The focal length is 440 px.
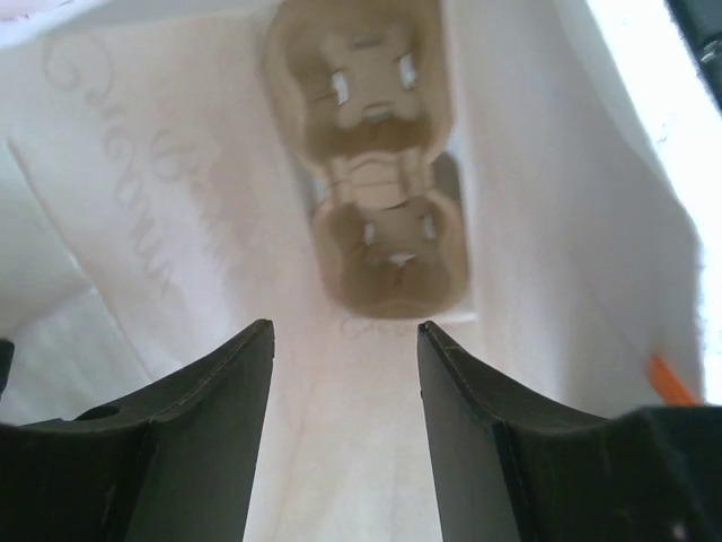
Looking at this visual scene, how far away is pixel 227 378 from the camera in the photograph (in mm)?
98

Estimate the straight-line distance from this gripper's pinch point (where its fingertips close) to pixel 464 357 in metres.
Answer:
0.051

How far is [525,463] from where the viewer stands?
0.054 meters

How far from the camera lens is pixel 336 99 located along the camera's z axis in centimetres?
15.0

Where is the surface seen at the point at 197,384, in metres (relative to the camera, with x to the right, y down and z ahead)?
(-0.034, 0.022, 0.091)

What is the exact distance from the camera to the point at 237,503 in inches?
4.15

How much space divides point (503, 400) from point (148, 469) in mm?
60

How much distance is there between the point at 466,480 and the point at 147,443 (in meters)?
0.057

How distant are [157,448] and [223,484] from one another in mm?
36

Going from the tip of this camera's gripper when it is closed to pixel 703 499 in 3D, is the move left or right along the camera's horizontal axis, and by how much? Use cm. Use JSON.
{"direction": "right", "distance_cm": 3.0}

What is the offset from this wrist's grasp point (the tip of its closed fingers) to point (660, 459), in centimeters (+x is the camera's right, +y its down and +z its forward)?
(3.0, -0.4, -11.4)

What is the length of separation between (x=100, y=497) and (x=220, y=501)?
43 mm

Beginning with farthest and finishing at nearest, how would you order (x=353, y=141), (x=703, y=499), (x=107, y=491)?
(x=353, y=141), (x=107, y=491), (x=703, y=499)

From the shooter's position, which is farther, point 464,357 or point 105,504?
point 464,357

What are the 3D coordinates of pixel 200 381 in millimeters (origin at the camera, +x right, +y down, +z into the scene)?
(-35, 22, 93)

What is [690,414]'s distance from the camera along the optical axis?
0.112 feet

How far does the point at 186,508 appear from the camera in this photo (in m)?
0.076

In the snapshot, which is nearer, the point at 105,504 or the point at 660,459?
the point at 660,459

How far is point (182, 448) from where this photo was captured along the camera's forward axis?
74 mm

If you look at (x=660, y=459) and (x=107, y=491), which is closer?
(x=660, y=459)

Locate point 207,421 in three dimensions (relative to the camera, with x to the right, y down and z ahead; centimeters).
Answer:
(-3.0, 2.8, 8.5)

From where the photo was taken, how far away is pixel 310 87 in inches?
5.88

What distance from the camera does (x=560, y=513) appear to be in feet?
0.172

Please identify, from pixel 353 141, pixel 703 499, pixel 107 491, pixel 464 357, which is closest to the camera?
pixel 703 499

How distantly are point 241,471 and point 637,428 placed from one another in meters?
0.097
